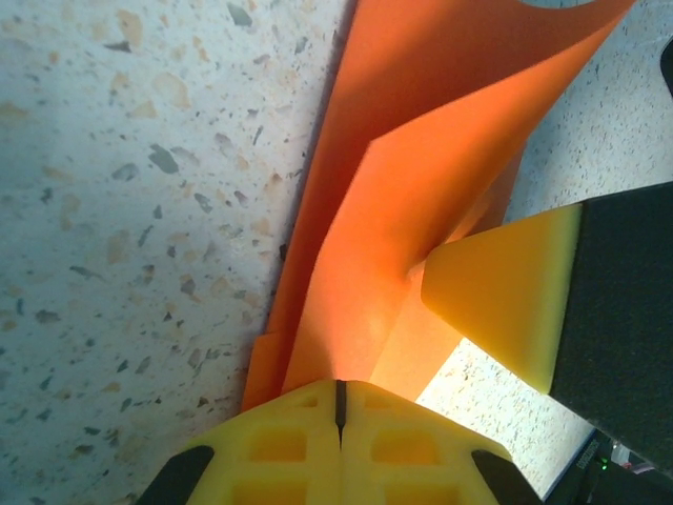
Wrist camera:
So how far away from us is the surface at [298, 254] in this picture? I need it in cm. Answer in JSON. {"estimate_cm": 8.4}
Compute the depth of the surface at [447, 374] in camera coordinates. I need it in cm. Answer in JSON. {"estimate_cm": 14.7}
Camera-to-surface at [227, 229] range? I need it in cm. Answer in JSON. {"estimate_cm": 7.3}
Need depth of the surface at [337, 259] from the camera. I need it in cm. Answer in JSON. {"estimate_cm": 8.9}
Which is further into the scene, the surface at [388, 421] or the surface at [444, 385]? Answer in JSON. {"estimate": "surface at [444, 385]"}
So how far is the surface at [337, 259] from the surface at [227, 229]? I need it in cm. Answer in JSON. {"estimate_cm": 2.6}
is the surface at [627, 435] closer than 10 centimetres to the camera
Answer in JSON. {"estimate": true}
